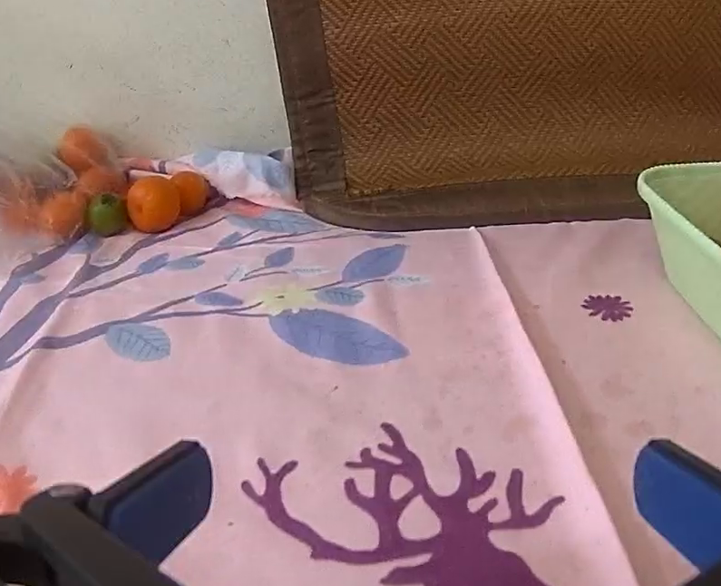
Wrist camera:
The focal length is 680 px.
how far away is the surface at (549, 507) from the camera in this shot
21.7 cm

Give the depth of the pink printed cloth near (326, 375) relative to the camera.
28.9 cm

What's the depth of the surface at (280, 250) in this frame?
40.0 cm

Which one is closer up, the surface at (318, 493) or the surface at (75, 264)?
the surface at (318, 493)

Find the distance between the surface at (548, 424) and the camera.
24.8 cm

